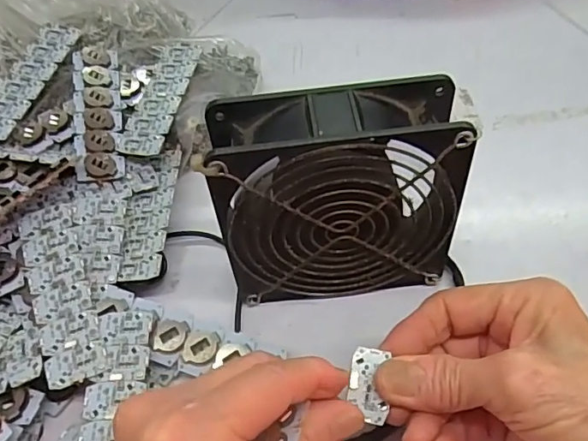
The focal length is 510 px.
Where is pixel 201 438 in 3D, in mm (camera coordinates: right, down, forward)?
(-28, 66, 154)

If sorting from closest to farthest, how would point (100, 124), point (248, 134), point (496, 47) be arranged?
point (248, 134)
point (100, 124)
point (496, 47)

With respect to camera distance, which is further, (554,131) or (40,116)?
(554,131)

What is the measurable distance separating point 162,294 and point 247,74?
0.643ft

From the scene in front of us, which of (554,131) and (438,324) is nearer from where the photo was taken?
(438,324)

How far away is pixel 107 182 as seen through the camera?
0.327m

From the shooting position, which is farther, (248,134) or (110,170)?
(110,170)

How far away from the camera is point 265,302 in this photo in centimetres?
30.1

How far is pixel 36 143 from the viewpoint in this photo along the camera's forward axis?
0.336 m

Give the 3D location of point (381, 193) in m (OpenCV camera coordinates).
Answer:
(0.041, -0.012, 0.236)

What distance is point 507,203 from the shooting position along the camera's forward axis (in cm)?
34.3

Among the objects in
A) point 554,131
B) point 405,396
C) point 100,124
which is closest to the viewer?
point 405,396

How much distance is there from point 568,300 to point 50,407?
9.96 inches

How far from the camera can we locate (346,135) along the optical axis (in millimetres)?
213

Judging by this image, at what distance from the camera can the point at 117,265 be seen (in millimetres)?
295

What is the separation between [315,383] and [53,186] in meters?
0.221

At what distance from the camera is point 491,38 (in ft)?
1.535

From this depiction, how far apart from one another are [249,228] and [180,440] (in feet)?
0.378

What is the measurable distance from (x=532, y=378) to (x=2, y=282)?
10.49 inches

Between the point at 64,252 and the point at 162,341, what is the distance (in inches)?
3.05

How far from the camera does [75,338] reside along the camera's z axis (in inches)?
10.34

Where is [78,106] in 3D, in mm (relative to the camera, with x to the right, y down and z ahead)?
(-145, -77, 350)

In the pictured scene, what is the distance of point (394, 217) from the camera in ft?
0.821
